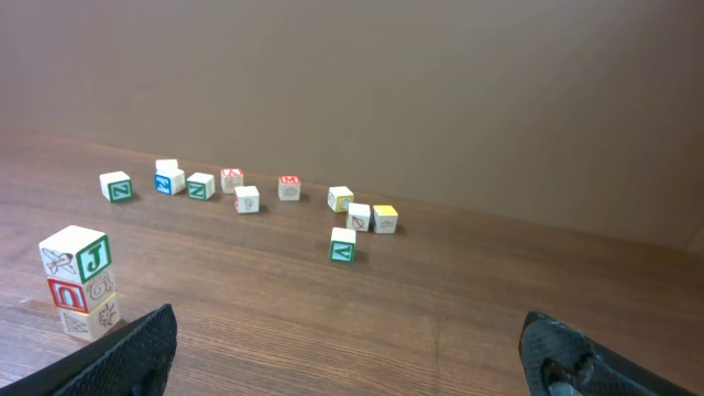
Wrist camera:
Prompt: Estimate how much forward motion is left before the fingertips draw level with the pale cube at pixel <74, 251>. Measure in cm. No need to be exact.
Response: About 14 centimeters.

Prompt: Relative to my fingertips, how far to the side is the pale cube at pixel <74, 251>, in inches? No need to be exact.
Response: 8 inches to the left.

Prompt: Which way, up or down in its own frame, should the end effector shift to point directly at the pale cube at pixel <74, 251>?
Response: Down.

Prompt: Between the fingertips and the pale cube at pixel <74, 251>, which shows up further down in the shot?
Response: The fingertips.

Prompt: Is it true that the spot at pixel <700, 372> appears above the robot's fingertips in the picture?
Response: No.

